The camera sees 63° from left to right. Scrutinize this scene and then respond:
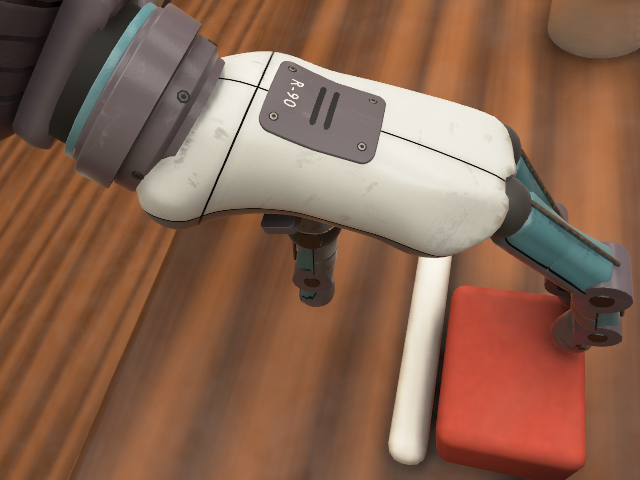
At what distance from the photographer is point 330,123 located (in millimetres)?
173

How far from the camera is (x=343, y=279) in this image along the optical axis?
379 millimetres

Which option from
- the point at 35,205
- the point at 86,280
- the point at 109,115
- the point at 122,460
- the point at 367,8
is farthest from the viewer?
the point at 35,205

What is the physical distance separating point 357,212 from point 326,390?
0.193m

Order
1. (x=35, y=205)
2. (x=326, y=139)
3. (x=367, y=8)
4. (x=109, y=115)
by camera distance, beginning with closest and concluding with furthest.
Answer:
(x=109, y=115)
(x=326, y=139)
(x=367, y=8)
(x=35, y=205)

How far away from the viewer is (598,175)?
384mm

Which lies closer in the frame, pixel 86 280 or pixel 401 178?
pixel 401 178

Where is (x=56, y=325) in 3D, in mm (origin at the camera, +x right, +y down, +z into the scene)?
(-647, 210, 1282)

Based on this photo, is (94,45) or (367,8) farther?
(367,8)

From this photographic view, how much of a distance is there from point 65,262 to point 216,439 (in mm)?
1213

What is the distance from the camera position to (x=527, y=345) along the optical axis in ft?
0.891

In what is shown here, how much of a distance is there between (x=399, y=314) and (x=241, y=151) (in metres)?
0.219

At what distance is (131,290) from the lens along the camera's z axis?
4.247ft

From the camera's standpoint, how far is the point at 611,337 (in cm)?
23.4

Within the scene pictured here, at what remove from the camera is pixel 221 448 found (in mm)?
331

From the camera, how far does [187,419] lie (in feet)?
1.134

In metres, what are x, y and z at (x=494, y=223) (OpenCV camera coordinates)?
(0.061, -0.006, 0.182)

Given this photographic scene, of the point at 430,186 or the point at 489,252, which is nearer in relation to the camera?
the point at 430,186

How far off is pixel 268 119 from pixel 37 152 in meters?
1.729

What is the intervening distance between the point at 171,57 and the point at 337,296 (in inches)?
9.59

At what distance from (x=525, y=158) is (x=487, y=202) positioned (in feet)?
0.148

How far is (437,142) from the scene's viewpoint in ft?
0.597

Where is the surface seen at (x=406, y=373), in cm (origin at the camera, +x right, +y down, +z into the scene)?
(5.2, 8.0, 31.3)
